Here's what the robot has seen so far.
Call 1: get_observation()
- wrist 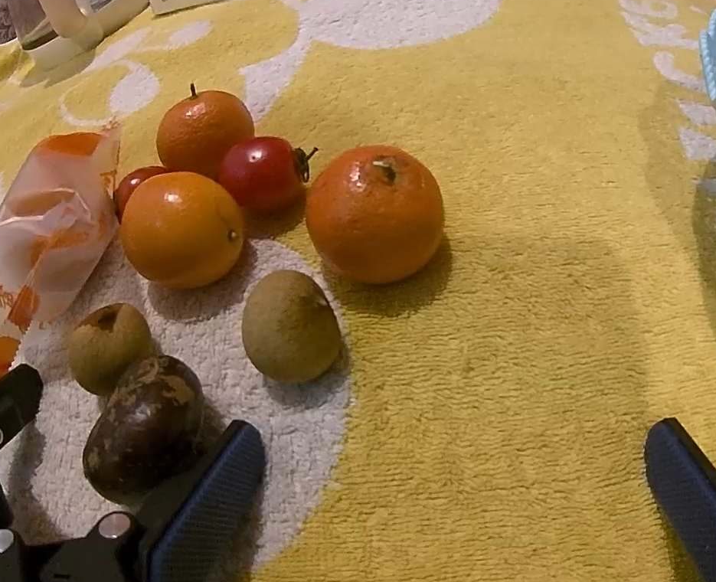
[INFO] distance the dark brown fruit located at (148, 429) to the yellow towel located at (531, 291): 11.0 centimetres
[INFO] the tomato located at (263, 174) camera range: 15.3 centimetres
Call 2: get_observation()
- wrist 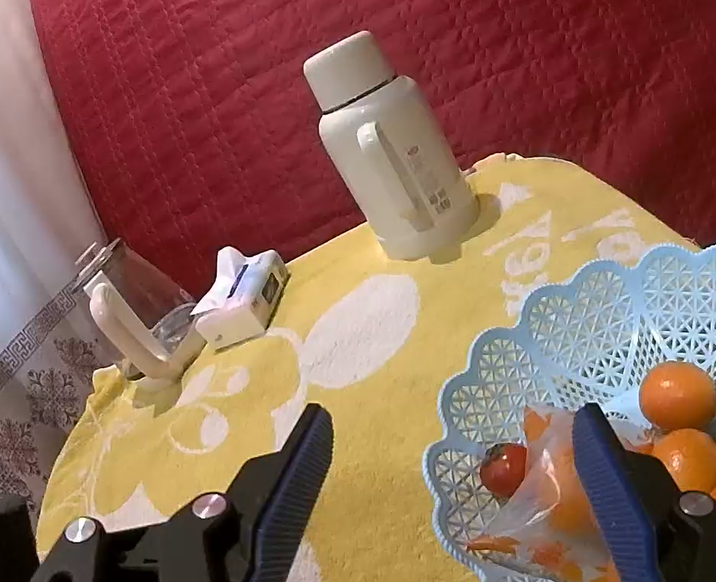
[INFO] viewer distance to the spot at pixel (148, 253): 119.9 centimetres
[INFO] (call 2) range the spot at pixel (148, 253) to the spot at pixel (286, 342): 86.2 centimetres
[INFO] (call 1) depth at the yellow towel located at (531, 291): 13.0 centimetres
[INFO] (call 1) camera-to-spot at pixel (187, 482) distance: 8.9 centimetres
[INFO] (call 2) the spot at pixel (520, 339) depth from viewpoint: 26.1 centimetres
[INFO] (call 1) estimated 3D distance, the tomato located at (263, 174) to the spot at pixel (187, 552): 11.6 centimetres
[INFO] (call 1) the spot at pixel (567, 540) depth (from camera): 8.9 centimetres
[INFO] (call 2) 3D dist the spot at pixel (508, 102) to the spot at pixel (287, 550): 99.4 centimetres
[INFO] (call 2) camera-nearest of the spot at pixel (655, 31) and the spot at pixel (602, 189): the spot at pixel (602, 189)
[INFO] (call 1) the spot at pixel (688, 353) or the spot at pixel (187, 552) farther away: the spot at pixel (688, 353)
